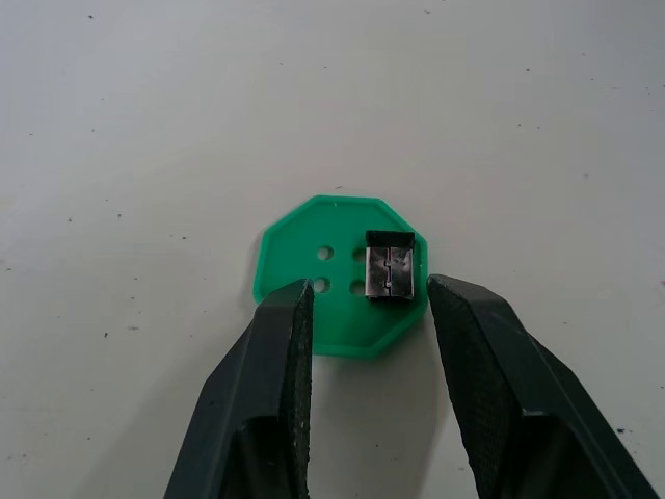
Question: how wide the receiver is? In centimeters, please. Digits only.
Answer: 1.3

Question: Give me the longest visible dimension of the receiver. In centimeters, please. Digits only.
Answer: 1.8

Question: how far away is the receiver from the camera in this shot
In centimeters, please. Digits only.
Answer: 10.9

